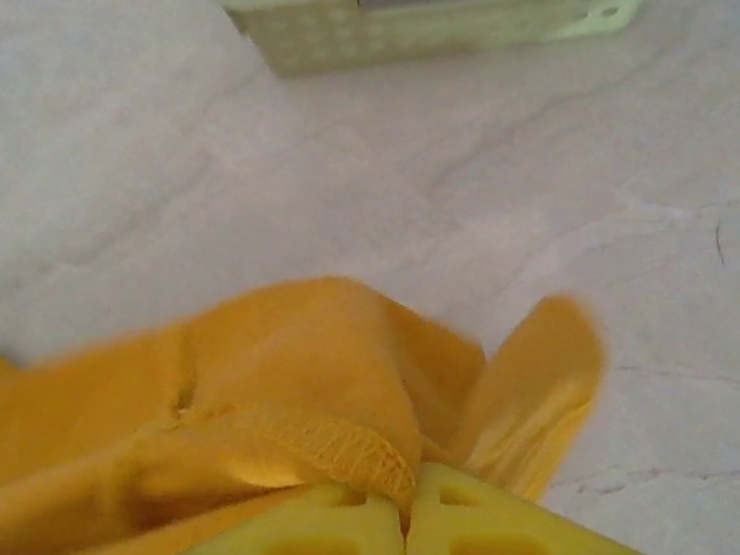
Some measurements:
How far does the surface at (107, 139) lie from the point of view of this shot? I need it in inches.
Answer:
~14.0 inches
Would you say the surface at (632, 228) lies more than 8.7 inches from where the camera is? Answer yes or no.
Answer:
yes
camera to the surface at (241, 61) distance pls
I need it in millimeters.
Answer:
~355 millimeters
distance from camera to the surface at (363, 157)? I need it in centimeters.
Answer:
~33.5 centimeters
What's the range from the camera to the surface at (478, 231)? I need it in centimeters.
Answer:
~32.0 centimeters
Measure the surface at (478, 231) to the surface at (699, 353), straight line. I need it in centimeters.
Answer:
~11.8 centimeters
